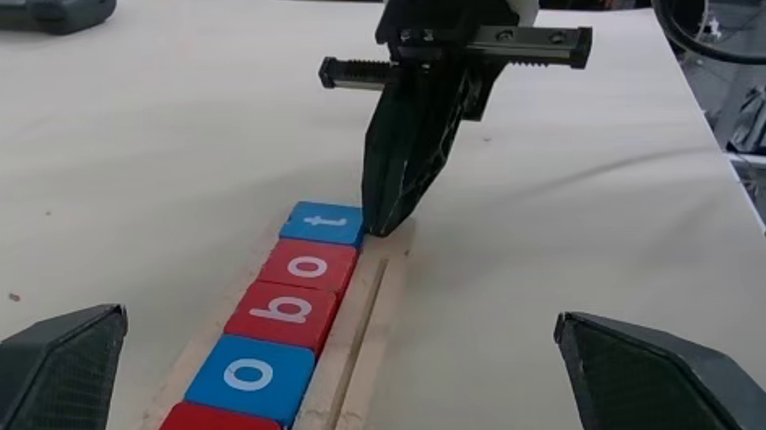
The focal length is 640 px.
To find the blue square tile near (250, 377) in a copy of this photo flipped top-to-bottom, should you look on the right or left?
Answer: left
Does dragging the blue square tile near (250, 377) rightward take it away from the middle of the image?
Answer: no
